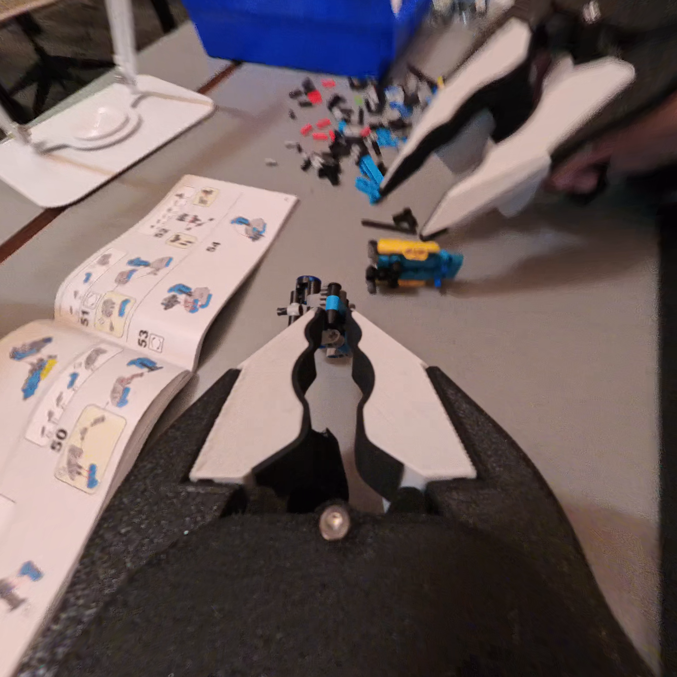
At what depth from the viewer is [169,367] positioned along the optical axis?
0.611 feet

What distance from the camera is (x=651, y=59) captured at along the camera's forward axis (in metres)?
0.12

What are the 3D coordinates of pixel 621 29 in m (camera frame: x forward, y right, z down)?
(0.122, 0.121, -0.132)

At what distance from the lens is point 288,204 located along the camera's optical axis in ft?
0.85

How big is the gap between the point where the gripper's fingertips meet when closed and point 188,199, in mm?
223

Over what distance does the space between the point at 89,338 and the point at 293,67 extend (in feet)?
1.38

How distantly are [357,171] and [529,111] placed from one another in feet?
0.48

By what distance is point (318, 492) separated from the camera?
15.8cm

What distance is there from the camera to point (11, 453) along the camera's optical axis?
16.7 centimetres

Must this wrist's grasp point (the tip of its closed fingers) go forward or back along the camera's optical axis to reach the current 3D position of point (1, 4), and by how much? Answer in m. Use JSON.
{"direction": "forward", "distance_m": 0.036}

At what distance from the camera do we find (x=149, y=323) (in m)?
0.20

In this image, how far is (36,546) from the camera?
15.2 cm

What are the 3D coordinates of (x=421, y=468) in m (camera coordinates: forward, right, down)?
(0.065, 0.019, 0.030)

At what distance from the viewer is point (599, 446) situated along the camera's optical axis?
6.33 inches

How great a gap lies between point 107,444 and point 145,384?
0.04 metres

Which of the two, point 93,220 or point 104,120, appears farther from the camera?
point 104,120

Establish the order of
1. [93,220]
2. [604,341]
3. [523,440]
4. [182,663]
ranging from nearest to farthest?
[182,663]
[523,440]
[604,341]
[93,220]

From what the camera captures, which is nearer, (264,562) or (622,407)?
(264,562)

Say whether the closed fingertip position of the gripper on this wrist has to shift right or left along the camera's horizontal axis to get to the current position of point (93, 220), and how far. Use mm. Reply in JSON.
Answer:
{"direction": "left", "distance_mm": 233}

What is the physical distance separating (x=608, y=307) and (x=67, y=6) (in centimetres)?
417.0

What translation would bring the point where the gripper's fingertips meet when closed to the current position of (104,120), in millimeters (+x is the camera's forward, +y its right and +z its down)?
(174, -269, -237)

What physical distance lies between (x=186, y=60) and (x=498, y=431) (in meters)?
0.61

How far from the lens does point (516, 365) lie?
0.18 metres

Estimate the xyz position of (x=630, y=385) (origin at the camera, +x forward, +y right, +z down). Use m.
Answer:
(0.174, 0.179, 0.029)

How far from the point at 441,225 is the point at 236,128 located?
0.30 metres

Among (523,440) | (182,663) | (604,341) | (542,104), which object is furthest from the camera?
(604,341)

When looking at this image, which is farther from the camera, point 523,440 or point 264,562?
point 523,440
